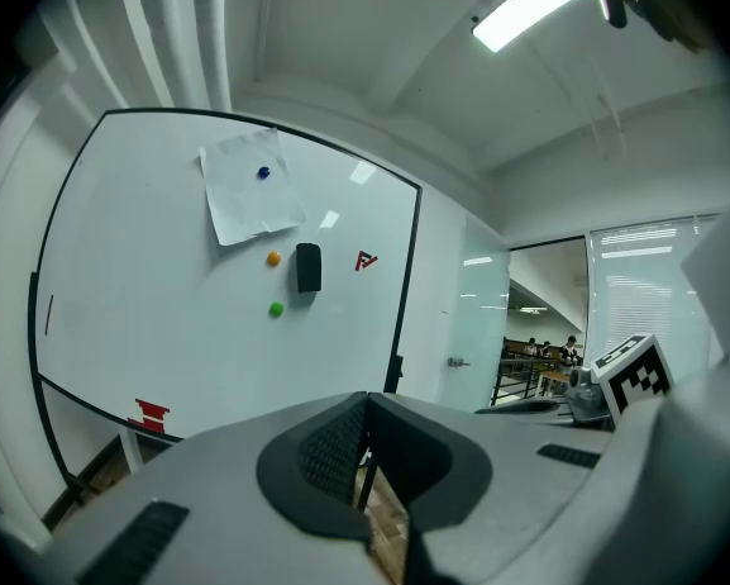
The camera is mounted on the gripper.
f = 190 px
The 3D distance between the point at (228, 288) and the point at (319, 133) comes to 64 inches.
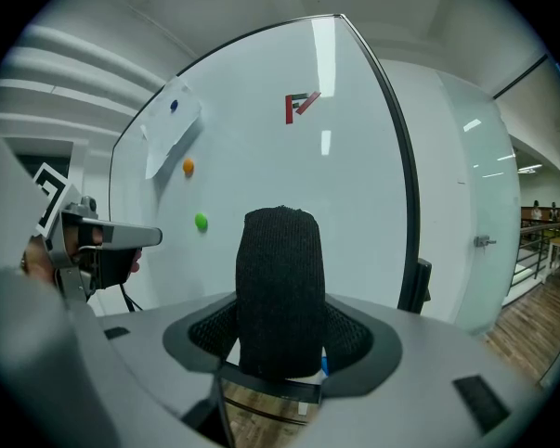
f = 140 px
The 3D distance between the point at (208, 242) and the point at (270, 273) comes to 8 inches.
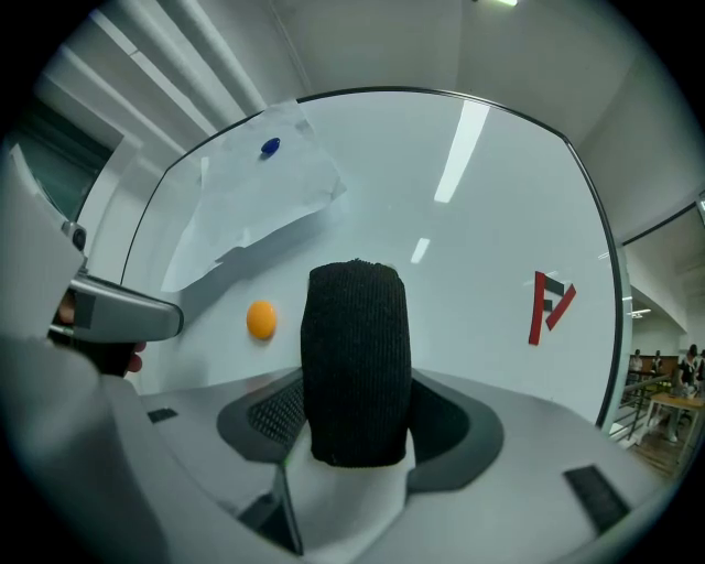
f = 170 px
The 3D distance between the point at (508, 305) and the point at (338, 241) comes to 5 inches.
